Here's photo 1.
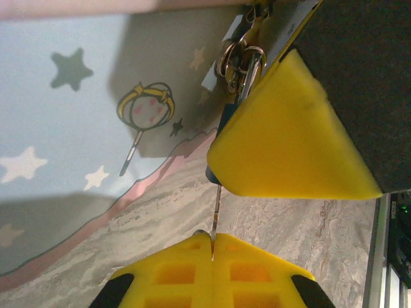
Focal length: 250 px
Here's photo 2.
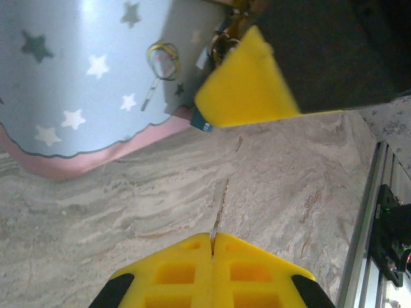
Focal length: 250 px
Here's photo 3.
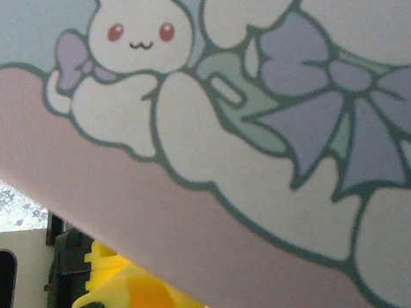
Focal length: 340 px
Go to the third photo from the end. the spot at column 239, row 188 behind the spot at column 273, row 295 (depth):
0.9 inches
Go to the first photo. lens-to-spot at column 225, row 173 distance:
3.2 inches
